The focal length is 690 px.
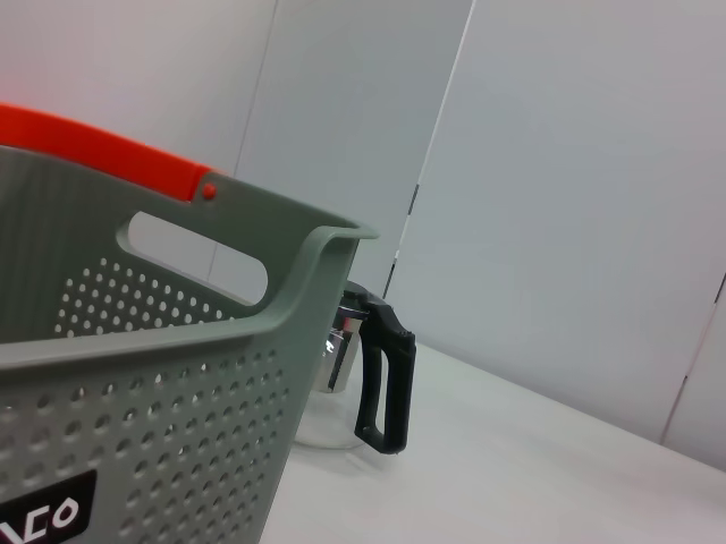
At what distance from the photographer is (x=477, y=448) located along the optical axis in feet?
2.067

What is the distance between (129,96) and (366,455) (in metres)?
0.322

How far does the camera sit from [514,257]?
89.0cm

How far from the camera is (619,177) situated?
2.733ft

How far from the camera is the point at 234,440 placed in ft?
0.878

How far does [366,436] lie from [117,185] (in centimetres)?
25.1

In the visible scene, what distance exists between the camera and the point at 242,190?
37.4 centimetres

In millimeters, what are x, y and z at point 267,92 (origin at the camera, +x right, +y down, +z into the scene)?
(-77, -163, 614)

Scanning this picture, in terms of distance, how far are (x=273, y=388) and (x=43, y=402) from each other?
0.114m

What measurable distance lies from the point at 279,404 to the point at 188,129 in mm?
327

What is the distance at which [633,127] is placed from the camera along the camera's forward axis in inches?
32.40

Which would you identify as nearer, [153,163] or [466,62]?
[153,163]

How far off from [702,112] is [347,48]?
41.5cm

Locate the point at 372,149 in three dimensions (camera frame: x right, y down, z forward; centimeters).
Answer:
(2.1, -15.0, 81.4)

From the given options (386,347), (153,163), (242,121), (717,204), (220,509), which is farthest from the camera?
(717,204)

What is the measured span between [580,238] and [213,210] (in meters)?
0.592

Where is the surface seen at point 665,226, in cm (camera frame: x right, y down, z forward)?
(36.4, -5.9, 81.7)

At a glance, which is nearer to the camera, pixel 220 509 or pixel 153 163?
pixel 220 509

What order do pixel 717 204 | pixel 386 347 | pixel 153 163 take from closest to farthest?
pixel 153 163, pixel 386 347, pixel 717 204

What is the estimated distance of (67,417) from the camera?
0.613ft

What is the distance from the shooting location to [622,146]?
83.0 centimetres

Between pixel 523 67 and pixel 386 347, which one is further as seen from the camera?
pixel 523 67

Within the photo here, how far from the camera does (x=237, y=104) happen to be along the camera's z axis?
587 mm
